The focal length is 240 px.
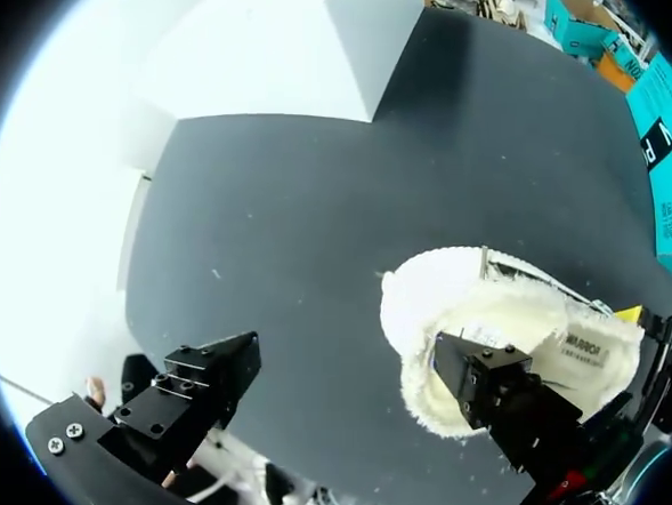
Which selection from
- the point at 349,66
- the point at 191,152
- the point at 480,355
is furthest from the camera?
the point at 191,152

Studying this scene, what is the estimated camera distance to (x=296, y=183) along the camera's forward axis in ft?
0.747

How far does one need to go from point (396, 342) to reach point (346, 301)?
0.061m

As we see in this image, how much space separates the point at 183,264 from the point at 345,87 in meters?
0.278

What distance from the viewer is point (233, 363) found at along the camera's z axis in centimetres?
7.4

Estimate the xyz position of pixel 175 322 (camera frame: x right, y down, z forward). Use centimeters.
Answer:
(-22.4, 9.6, 27.0)

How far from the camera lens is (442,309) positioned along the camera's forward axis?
13.1 centimetres

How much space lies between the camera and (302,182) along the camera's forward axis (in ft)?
0.740

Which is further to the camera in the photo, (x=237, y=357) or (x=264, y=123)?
(x=264, y=123)

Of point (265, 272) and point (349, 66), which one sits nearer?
point (349, 66)

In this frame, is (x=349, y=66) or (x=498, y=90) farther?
(x=498, y=90)

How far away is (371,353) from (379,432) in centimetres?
8.3

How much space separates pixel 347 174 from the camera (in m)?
0.212

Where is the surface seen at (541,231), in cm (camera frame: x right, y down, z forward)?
(17.6, -1.9, 15.2)

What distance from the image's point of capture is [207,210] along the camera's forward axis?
26.5cm

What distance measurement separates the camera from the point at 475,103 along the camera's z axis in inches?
7.10

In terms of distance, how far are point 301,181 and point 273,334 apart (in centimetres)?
15.0

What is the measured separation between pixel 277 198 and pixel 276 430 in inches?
9.83

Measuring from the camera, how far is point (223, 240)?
250mm

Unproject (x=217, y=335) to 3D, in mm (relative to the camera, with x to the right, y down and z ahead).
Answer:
(-137, 94, 242)

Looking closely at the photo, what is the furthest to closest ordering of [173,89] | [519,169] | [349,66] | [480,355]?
[173,89]
[519,169]
[349,66]
[480,355]

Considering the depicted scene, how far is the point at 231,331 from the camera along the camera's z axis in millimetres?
235

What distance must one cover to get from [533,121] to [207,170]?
393 millimetres
